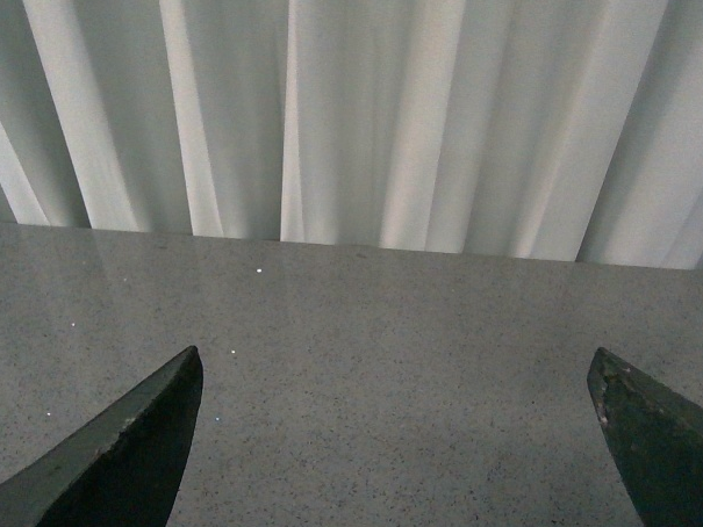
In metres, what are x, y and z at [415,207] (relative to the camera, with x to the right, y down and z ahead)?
(0.089, -0.079, 0.650)

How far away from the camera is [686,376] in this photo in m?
0.483

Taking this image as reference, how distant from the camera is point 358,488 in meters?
0.359

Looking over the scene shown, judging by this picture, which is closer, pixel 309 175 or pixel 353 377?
pixel 353 377

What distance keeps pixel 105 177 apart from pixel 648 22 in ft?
2.264

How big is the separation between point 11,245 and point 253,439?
0.514 meters

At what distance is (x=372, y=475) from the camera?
36.9 centimetres

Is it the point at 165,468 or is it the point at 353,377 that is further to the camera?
the point at 353,377

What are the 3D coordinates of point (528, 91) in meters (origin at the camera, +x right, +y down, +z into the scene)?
(0.220, -0.215, 0.576)

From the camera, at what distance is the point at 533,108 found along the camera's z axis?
589 millimetres

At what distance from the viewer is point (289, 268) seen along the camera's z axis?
2.065 feet

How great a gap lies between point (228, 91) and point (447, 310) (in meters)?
0.384

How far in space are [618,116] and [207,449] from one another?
0.585 m

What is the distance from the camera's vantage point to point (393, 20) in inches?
21.10

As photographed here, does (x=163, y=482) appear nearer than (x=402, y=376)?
Yes

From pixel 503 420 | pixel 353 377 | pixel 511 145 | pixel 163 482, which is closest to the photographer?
pixel 163 482

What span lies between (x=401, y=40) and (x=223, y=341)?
0.403 m

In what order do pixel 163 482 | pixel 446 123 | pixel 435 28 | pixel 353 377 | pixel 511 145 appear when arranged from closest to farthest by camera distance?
pixel 163 482, pixel 353 377, pixel 435 28, pixel 446 123, pixel 511 145

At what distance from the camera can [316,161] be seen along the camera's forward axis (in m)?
0.612

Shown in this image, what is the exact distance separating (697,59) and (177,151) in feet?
2.113

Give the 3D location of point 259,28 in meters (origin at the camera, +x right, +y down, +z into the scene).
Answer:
(-0.109, -0.280, 0.550)

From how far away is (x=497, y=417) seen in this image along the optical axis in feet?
1.392

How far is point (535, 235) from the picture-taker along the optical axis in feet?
2.169
